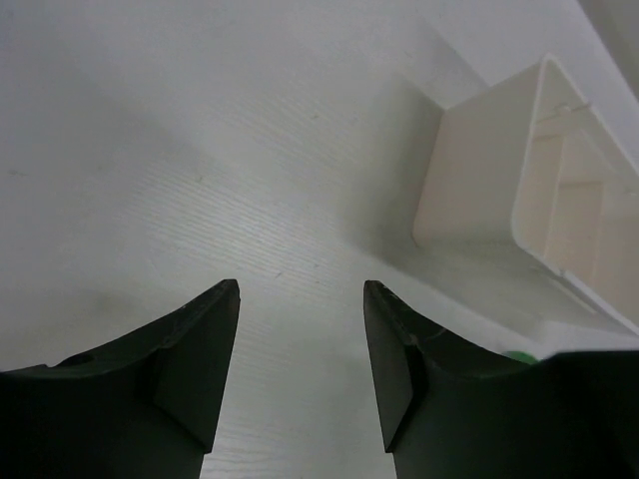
Estimate, in the real 3D scene, the distance from the spot at pixel 532,30 to the spot at pixel 212,19. No need to be exact. -> Around 0.39 metres.
Depth estimate for the spot at pixel 212,19, please. No need to be exact. -> Around 0.22 metres.
Let me know the depth of the spot at pixel 214,367. No need to be exact. -> Around 0.12 metres.
How far from the camera would you say the spot at pixel 306,219 is? No need to be exact. -> Around 0.26 metres.
Depth reading at the spot at pixel 393,363? No need to be exact. -> Around 0.10 metres.
What's the depth to the spot at pixel 170,209? No need to be exact. -> Around 0.21 metres.
Estimate the camera's range to the spot at pixel 407,404. No need to be exact. -> Around 0.08 metres.
